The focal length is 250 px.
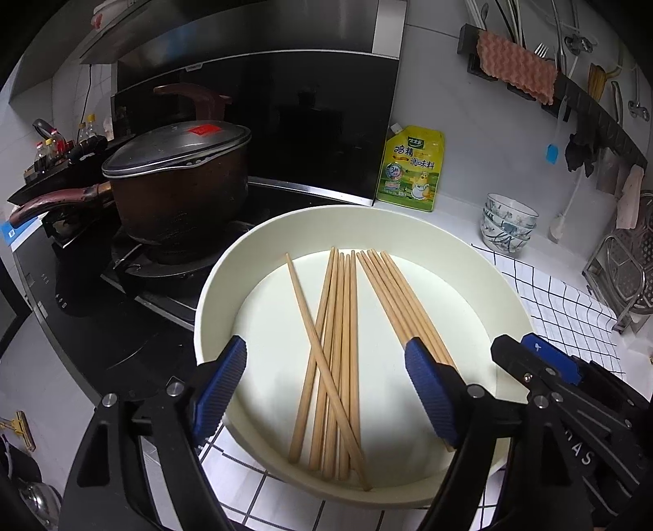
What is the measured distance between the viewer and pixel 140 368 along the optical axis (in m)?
0.186

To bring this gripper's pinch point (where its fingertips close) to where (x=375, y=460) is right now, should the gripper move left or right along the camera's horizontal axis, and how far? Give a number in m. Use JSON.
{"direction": "right", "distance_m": 0.035}

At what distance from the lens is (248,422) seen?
149mm

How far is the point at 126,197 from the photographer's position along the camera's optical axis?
7.52 inches

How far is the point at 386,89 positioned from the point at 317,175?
0.225 m

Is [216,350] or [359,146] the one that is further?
[359,146]

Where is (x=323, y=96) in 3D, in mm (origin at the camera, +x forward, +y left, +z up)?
(374, 5, 325)

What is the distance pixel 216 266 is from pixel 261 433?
132 millimetres

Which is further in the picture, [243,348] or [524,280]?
[524,280]

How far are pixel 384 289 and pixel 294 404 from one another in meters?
0.152

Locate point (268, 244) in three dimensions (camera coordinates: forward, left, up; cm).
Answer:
(25.0, 5.9, 3.1)

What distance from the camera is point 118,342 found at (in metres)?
0.198

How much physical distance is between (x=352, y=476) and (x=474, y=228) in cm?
52.8

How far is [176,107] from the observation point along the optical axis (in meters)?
0.440

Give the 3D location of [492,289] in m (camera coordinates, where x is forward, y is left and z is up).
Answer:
(0.232, -0.184, -0.017)

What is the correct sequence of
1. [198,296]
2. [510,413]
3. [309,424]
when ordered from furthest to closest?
[198,296], [309,424], [510,413]

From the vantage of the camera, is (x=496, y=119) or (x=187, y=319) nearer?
(x=187, y=319)

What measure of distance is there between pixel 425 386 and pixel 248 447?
88mm

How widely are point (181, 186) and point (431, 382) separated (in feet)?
0.816

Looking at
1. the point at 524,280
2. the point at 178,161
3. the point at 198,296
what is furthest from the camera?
the point at 524,280

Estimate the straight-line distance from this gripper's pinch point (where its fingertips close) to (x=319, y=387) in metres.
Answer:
0.071

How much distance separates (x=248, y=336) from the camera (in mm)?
208

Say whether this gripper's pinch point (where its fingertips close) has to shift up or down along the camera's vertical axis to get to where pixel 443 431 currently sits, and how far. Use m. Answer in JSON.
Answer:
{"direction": "down", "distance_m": 0.021}

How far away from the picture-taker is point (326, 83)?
0.356 meters

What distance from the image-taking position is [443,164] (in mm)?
459

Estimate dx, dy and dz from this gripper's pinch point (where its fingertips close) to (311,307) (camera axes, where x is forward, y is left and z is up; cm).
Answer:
(11.1, 1.4, 0.2)

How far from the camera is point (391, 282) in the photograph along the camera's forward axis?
273 millimetres
